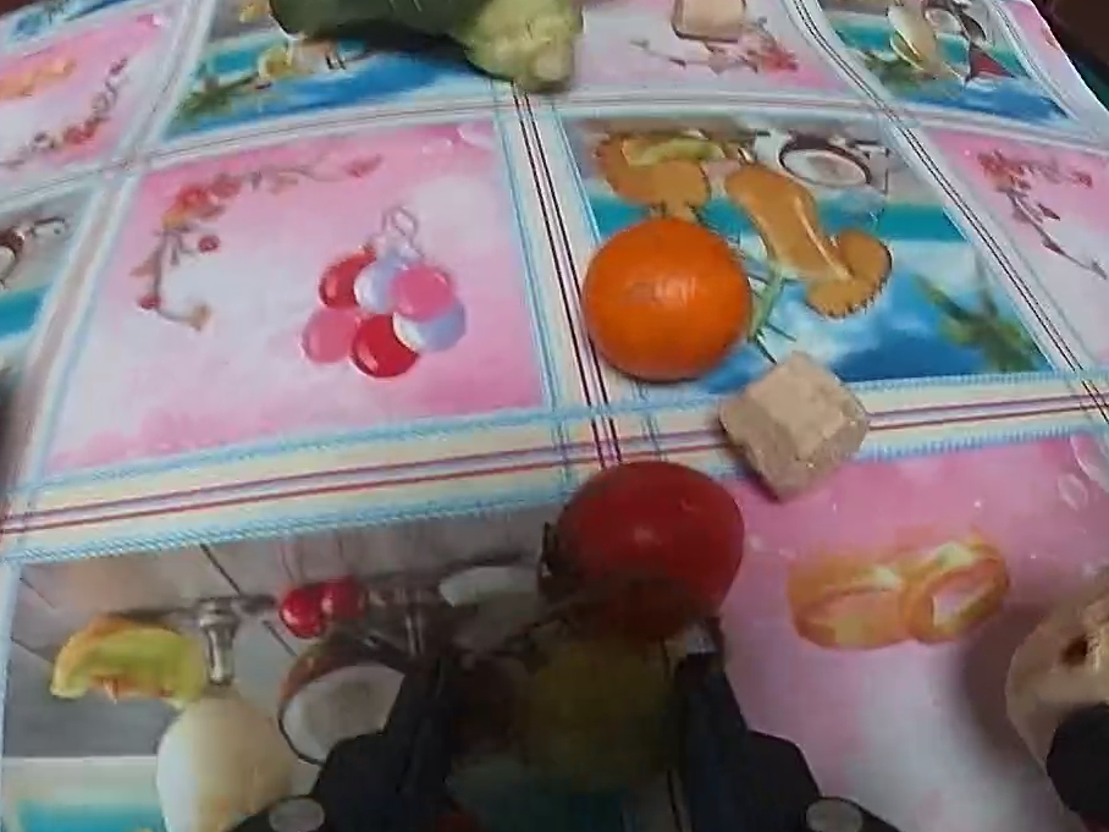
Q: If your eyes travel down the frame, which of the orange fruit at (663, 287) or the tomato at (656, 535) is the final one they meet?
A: The tomato
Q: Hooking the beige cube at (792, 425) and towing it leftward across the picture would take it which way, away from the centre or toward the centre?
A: Toward the centre
